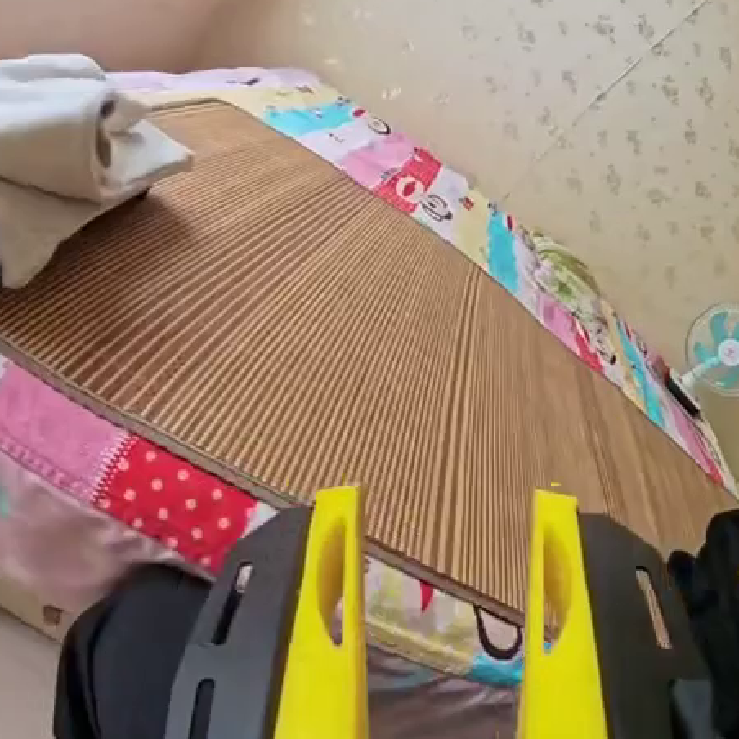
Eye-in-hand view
<question>Which is farther away in this picture, pixel (470, 478) or pixel (252, 156)?</question>
<answer>pixel (252, 156)</answer>
<question>Which is closer to where the photo was taken from, pixel (416, 537) or pixel (406, 95)?</question>
<answer>pixel (416, 537)</answer>
<question>Say the depth of pixel (638, 385).</question>
<answer>~52.1 in</answer>
<question>How far away from the viewer does pixel (48, 476) sit?</question>
<answer>~11.8 in</answer>
<question>Roughly how far is pixel (520, 236) from pixel (48, 476) in the actual scene?</question>
<answer>~64.2 in</answer>
